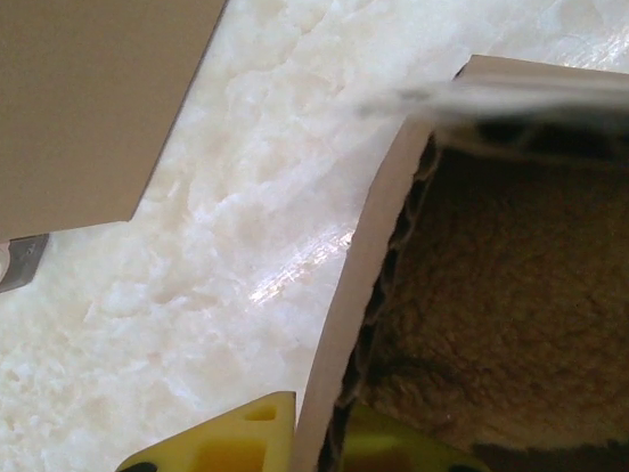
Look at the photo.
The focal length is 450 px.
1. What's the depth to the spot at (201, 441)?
Approximately 6.9 centimetres.
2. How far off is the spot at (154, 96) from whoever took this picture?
Approximately 28.3 centimetres.
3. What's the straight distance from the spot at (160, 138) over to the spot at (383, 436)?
Approximately 29.0 centimetres.
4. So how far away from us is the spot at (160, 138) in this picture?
Approximately 31.6 centimetres.
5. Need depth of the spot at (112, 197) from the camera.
Approximately 30.2 centimetres.
